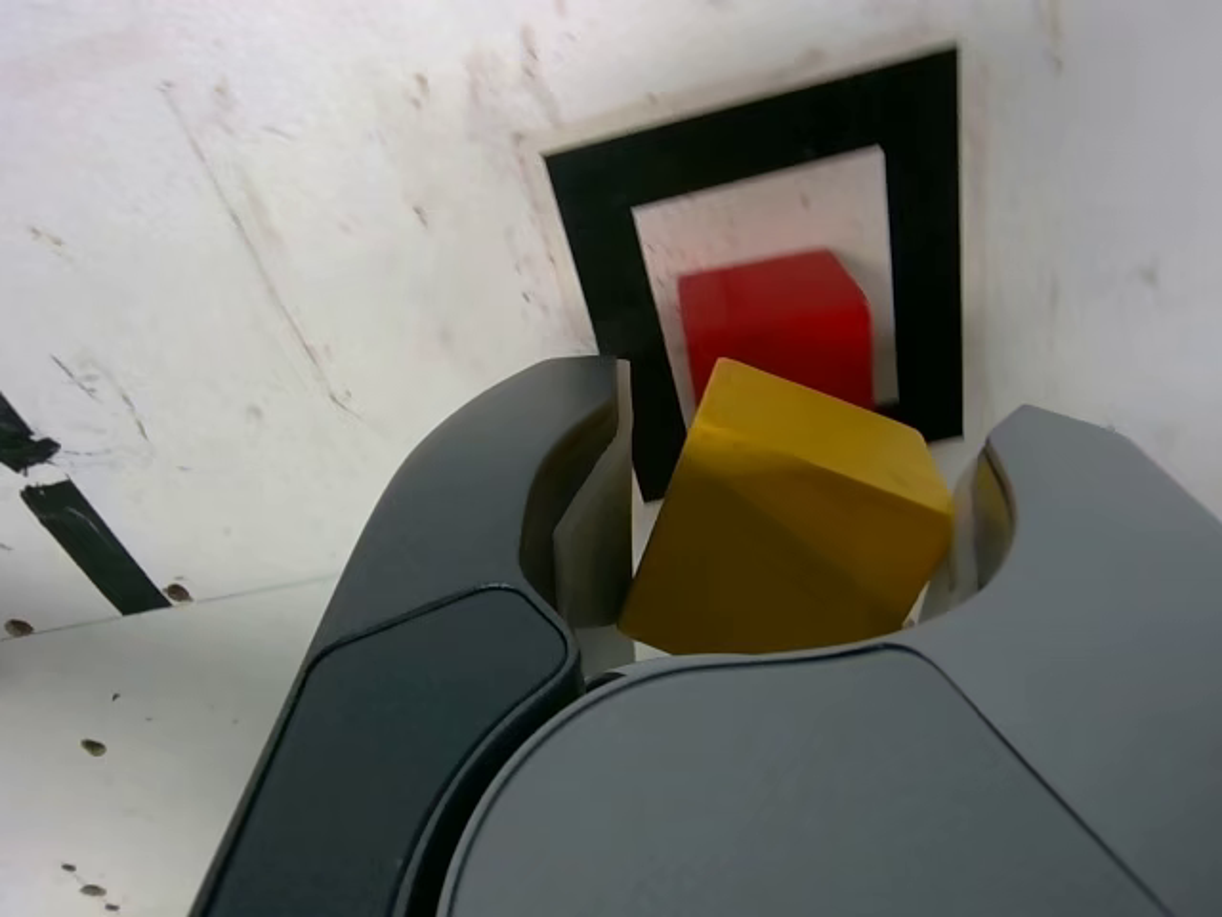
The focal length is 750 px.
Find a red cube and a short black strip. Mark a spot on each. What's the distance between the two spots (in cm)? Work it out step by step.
Red cube: pixel (787, 316), depth ≈ 15.9 cm
Short black strip: pixel (62, 507), depth ≈ 23.6 cm
Gap in the image plane ≈ 21.8 cm
Depth gap = 23.6 − 15.9 = 7.7 cm
Total distance = √(gap in the image plane² + depth gap²) = √(21.8² + 7.7²) = 23.1 cm
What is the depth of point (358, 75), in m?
0.17
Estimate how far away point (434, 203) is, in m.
0.18
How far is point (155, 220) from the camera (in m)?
0.19
